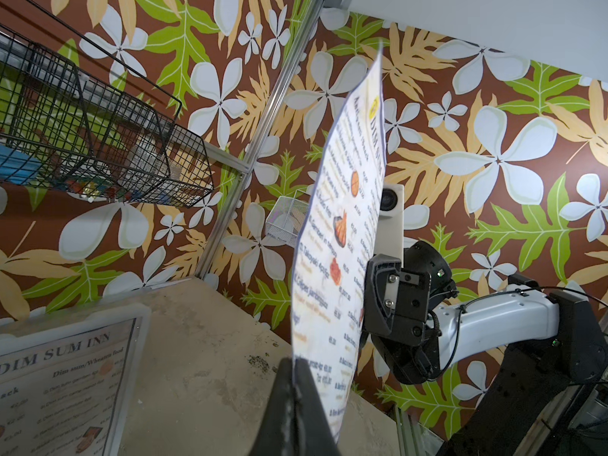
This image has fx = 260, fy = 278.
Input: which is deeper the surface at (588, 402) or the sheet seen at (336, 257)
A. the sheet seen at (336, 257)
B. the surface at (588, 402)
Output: B
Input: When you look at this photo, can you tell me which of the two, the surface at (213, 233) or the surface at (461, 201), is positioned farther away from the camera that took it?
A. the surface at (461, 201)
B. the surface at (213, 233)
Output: B
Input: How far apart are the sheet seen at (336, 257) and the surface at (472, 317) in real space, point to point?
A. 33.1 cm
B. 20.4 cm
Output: A
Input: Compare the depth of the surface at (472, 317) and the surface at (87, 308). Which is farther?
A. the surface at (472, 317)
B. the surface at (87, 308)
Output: B
